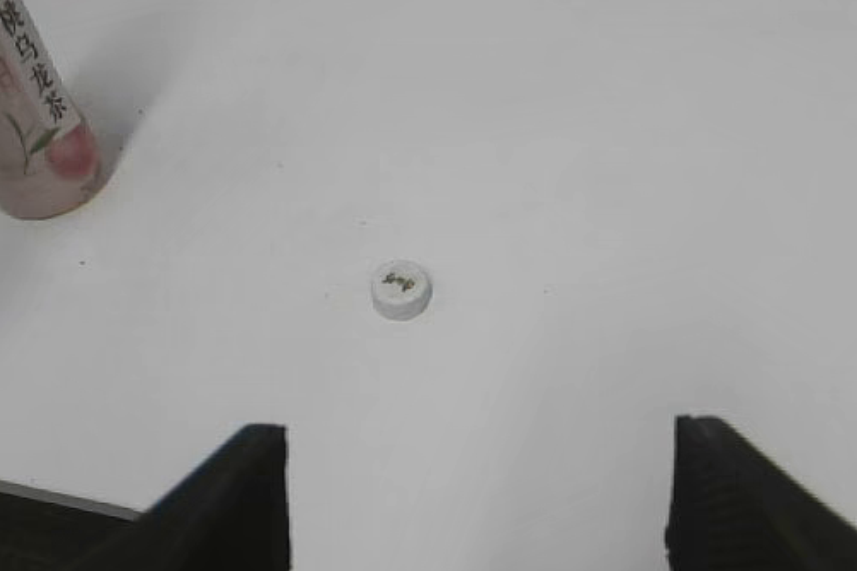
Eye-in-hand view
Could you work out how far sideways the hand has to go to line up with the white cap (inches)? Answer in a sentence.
The left/right gap between the gripper fingers and the white cap measures 1.5 in to the left.

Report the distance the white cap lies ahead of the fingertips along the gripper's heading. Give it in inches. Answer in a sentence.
The along-axis distance from the fingertips to the white cap works out to 11.2 in.

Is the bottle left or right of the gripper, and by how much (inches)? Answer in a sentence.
Laterally, the bottle lies away from the gripper tips by 8.7 in to the left.

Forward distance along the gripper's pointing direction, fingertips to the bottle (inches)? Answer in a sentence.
To be level with the bottle, the gripper must still advance 12.5 in.

